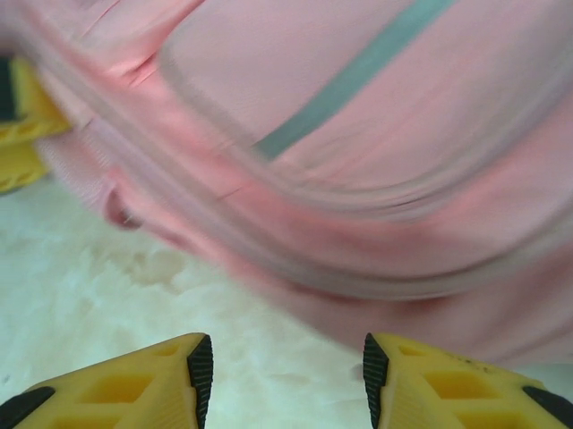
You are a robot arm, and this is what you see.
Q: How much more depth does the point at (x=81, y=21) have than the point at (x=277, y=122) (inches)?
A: 1.8 in
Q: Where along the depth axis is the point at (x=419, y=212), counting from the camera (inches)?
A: 5.1 in
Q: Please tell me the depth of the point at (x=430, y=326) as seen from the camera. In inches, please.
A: 5.4 in
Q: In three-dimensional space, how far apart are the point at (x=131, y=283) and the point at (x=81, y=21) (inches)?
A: 6.3 in
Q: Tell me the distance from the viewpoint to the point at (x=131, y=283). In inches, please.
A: 9.5 in
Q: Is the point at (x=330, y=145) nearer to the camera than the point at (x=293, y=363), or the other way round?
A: The point at (x=330, y=145)
